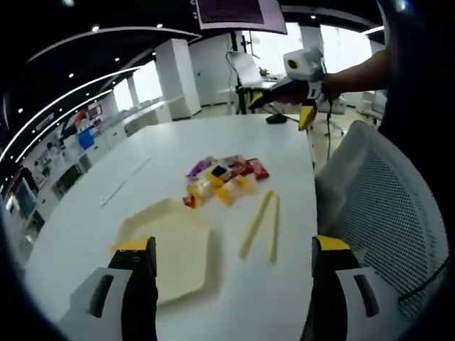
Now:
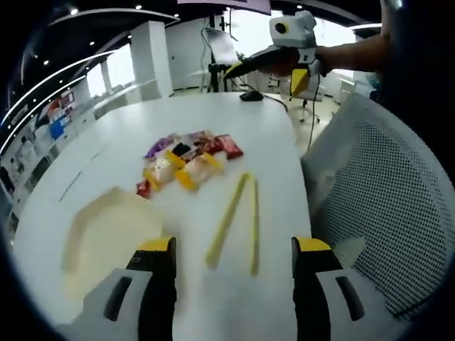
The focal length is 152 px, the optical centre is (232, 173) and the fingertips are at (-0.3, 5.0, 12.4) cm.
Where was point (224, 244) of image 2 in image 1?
[252, 243]
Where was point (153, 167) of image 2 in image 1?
[197, 185]
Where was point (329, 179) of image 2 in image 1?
[338, 194]
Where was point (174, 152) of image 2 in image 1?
[213, 173]
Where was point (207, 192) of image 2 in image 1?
[241, 206]
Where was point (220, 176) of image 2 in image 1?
[251, 194]
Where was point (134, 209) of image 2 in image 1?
[184, 218]
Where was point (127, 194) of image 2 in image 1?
[177, 205]
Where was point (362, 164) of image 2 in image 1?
[364, 183]
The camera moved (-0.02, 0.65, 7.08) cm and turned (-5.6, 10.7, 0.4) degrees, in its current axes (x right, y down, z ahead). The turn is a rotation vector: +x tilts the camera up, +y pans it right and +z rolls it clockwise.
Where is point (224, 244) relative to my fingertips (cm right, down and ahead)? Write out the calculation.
Same point in image 1: (252, 243)
Lens distortion: too large to triangulate
Depth ~ 16.2 cm
Right of the camera ~ -0.9 cm
Down from the camera ~ 8.2 cm
Offset = (right, down, depth) - fingertips = (-0.9, 8.2, 16.2) - (-0.3, 5.0, 12.4) = (-0.6, 3.2, 3.8) cm
Between the fingers? no
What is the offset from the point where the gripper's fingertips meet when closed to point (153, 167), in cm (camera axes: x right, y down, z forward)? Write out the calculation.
Same point in image 1: (197, 185)
Lens distortion: too large to triangulate
Depth ~ 23.4 cm
Right of the camera ~ -13.3 cm
Down from the camera ~ -1.0 cm
Offset = (right, down, depth) - fingertips = (-13.3, -1.0, 23.4) - (-0.3, 5.0, 12.4) = (-13.0, -6.0, 11.0) cm
Between the fingers? no
